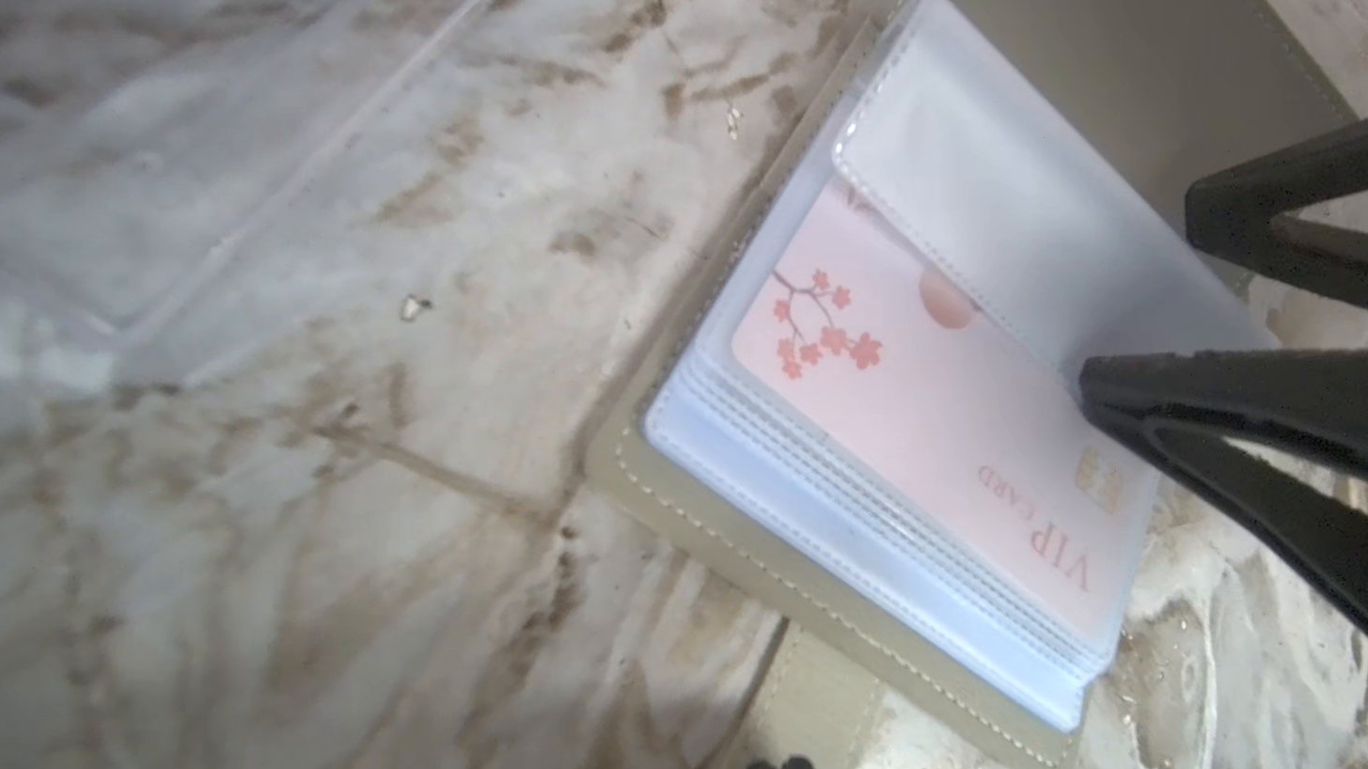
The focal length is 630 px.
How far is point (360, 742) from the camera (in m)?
0.081
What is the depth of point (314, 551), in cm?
8.2
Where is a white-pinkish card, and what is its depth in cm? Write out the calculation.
Pixel: (860, 332)
Edge pixels: (777, 261), (1129, 557)
Size in the image = sqrt((1129 - 777)^2 + (557 - 261)^2) = 460 px
True size: about 8.6 cm
Depth = focal length * true size / size in the image = 630 * 8.6 / 460 = 11.8 cm
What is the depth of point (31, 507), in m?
0.072
